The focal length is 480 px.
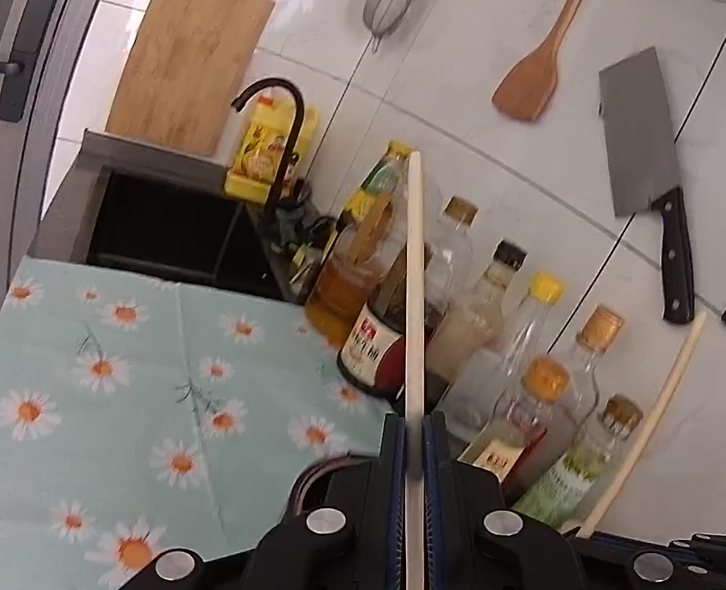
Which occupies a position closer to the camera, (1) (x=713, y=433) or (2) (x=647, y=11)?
(1) (x=713, y=433)

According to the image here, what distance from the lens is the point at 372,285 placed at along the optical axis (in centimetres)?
64.1

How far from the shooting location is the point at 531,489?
406mm

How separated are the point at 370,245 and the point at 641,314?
1.165 feet

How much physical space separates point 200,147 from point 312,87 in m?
0.28

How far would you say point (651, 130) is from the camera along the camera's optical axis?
40.0cm

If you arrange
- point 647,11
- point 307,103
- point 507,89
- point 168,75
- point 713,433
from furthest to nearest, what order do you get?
point 307,103, point 168,75, point 507,89, point 647,11, point 713,433

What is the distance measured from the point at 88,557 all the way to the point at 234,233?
84.0 centimetres

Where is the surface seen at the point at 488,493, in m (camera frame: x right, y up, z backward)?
(0.025, -0.040, -0.090)

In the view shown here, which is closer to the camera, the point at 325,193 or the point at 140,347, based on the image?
the point at 140,347

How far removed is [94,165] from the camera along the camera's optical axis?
2.791 ft

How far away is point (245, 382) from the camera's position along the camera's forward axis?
519 millimetres

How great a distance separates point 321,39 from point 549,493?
981 mm

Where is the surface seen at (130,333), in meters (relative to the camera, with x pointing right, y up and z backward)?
(-0.263, -0.041, -0.502)

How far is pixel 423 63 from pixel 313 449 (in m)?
0.67

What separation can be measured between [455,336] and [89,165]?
2.584 feet

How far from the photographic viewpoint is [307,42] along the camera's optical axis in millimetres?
962

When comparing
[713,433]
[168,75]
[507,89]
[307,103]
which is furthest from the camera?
[307,103]

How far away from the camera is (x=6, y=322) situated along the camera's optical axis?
0.41m

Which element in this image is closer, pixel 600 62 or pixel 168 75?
pixel 600 62

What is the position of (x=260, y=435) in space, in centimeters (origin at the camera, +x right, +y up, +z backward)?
(-10.3, -13.8, -46.0)

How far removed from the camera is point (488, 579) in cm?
6.9

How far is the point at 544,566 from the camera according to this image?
0.07 m
